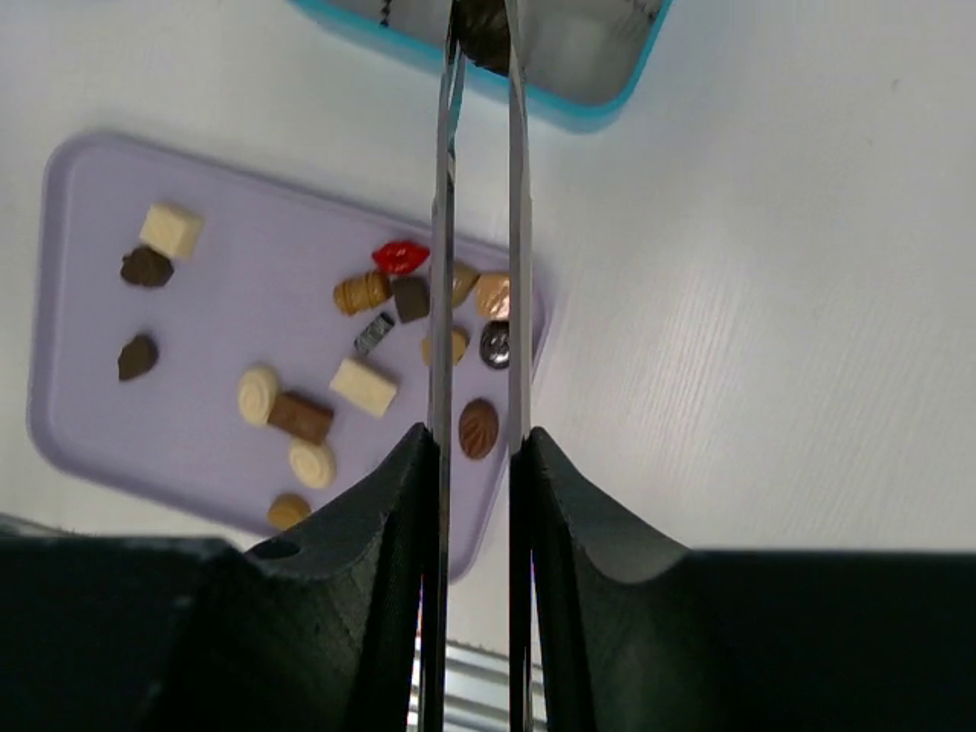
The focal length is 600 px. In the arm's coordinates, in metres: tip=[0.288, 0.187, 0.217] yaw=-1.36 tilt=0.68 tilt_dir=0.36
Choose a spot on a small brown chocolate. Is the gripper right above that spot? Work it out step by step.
Small brown chocolate: pixel (479, 418)
Where the gripper would land: (527, 325)
Gap right in the image ~ -0.026 m
Gap up in the image ~ -0.054 m
Image right, in the arm's axes = (cos(yaw), sin(yaw)) = (cos(-1.36), sin(-1.36)) = (0.209, -0.978)
Image up, in the arm's axes = (-sin(yaw), cos(yaw)) = (0.978, 0.209)
Move = gap right * image right + gap up * image up = -0.026 * (0.209, -0.978) + (-0.054) * (0.978, 0.209) = (-0.058, 0.014) m
New position = tip + move = (0.288, 0.187) + (-0.058, 0.014) = (0.230, 0.201) m
Length of the move = sqrt((-0.058)**2 + 0.014**2) = 0.060 m
Lined up (within 0.02 m)? 0.060 >= 0.02, so no
